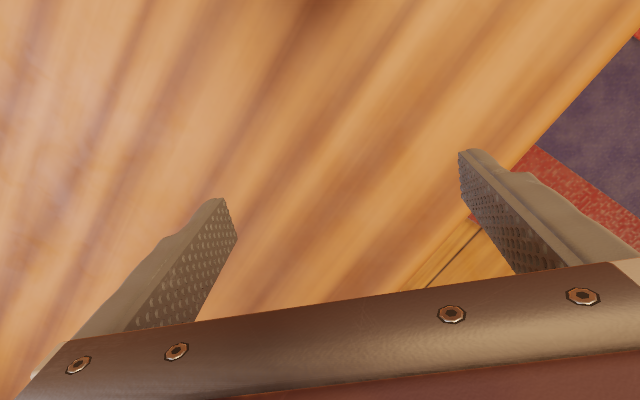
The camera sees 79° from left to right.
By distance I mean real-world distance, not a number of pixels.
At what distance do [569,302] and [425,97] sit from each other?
22.9cm

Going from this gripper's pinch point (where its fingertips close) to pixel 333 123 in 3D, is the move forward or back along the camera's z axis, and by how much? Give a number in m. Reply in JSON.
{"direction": "forward", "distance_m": 0.097}

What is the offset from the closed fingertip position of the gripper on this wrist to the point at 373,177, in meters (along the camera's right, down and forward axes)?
(0.031, -0.016, 0.112)

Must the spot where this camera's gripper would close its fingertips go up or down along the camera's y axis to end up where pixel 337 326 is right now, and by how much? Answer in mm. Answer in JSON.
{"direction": "down", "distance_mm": 24}

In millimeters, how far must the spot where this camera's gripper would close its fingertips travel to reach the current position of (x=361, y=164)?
114

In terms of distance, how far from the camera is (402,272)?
0.331 metres

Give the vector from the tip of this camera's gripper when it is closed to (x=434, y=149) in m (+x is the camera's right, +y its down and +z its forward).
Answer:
(0.075, -0.036, 0.100)

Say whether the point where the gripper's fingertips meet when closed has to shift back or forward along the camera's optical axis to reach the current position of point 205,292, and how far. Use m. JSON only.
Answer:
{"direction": "back", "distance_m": 0.034}

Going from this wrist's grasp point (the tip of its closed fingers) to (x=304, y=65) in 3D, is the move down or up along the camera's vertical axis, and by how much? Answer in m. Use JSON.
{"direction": "up", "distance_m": 0.092}

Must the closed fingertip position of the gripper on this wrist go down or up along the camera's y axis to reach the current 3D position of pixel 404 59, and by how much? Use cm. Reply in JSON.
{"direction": "up", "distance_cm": 9.4}

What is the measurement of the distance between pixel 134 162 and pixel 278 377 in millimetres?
288

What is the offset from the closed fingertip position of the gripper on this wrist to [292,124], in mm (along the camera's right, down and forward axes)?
(-30, -55, 100)

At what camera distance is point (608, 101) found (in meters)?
0.670

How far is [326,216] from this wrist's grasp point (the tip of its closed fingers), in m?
0.129

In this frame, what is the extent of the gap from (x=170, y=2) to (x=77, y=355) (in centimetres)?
24.7

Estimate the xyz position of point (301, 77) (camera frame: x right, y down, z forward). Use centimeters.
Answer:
(-1.3, -8.6, 27.1)

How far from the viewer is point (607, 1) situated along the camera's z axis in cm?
24.0

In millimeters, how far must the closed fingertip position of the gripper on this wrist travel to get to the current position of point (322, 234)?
139

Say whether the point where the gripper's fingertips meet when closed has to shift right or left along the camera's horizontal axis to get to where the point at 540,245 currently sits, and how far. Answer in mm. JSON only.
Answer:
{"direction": "right", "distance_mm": 46}

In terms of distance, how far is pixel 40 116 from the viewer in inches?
11.63
